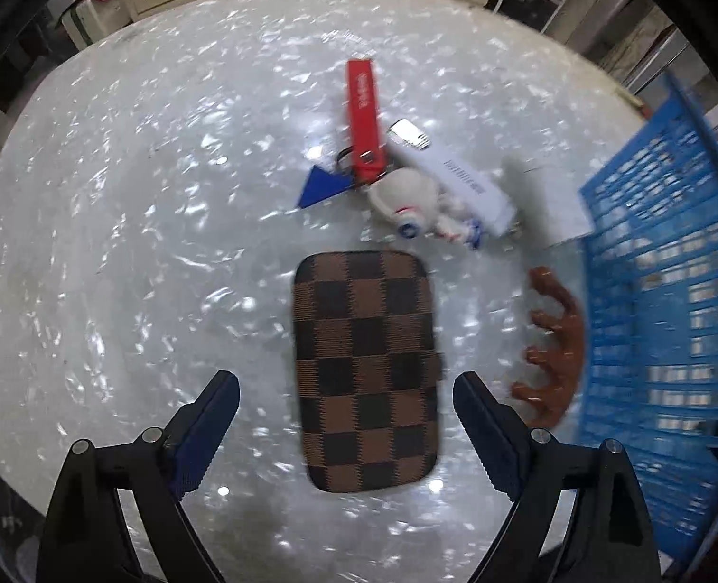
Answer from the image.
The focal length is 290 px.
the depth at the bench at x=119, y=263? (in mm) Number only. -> 129
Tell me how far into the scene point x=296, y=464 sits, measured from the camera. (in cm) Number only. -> 12.3
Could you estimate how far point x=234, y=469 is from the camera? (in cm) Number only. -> 11.8
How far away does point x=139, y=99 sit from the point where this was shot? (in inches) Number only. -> 5.9
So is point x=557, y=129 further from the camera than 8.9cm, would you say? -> Yes
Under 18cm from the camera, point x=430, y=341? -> Yes
